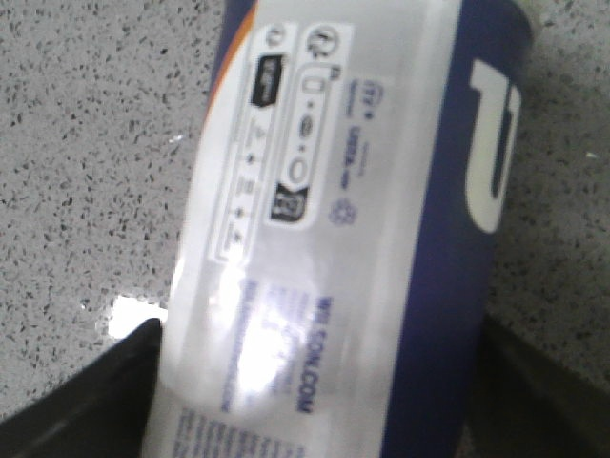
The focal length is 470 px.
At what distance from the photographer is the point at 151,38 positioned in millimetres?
169

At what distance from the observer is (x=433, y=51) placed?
0.083m

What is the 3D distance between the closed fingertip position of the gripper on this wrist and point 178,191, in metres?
0.077

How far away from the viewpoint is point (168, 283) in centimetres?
16.0

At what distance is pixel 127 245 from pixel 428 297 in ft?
0.373

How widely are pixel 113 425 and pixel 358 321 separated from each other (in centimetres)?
4.6

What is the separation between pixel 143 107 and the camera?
0.167m

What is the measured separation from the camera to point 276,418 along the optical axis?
7.6cm

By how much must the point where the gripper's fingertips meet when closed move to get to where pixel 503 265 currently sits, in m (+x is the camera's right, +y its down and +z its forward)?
(0.059, -0.017, 0.030)

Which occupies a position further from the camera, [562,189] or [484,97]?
[562,189]

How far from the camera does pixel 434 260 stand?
0.086m

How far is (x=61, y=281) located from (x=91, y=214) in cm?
2.5

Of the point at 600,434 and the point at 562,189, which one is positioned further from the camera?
the point at 562,189

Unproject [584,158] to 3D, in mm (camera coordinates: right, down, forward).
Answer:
(87, -18, 146)

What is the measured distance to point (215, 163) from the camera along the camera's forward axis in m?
0.091

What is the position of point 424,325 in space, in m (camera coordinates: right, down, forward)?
(0.023, 0.020, 0.087)

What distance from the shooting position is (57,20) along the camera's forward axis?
17.4 centimetres

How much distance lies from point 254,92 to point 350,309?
4.4cm

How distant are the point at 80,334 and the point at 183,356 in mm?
98

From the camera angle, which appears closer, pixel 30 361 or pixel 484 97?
pixel 484 97

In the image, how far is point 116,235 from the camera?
0.164 meters

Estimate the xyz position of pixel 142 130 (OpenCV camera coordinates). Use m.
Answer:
(-0.056, -0.031, 0.166)

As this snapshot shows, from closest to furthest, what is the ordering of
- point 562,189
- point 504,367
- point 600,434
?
point 600,434 → point 504,367 → point 562,189

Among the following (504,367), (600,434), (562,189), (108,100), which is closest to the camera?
(600,434)

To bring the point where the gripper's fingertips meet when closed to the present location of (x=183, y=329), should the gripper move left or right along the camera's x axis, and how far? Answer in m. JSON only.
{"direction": "left", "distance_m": 0.024}

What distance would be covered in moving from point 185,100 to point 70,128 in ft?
0.143

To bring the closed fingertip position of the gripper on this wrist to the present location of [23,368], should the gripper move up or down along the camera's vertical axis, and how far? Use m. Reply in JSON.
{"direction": "down", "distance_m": 0.020}
